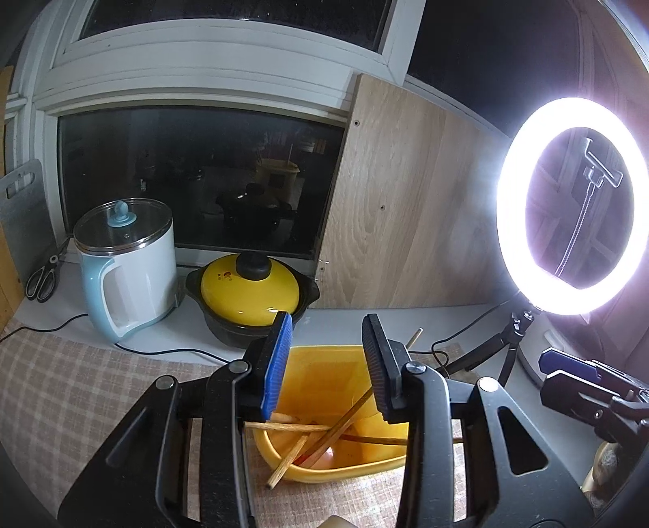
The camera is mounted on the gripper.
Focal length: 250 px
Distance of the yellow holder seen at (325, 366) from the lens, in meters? 0.210
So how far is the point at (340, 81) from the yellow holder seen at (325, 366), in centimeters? 37.7
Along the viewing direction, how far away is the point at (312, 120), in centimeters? 37.6
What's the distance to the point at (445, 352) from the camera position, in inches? 16.4
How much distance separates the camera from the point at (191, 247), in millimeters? 465
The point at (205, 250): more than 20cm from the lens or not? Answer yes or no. Yes.
